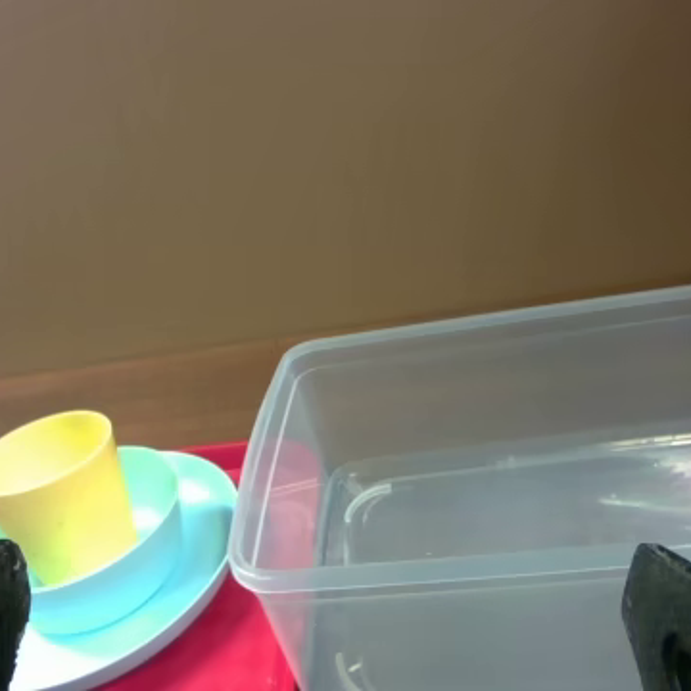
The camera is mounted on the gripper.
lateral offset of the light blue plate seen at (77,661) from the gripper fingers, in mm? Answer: My estimate is 126 millimetres left.
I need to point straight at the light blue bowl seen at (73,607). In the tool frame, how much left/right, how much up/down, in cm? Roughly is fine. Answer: Shift 13 centimetres left and 18 centimetres down.
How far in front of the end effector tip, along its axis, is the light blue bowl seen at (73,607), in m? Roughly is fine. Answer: Estimated 0.16 metres.
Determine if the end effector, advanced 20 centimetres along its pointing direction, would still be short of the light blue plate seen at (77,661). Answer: Nope
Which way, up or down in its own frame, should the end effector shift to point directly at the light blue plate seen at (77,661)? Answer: Shift down.
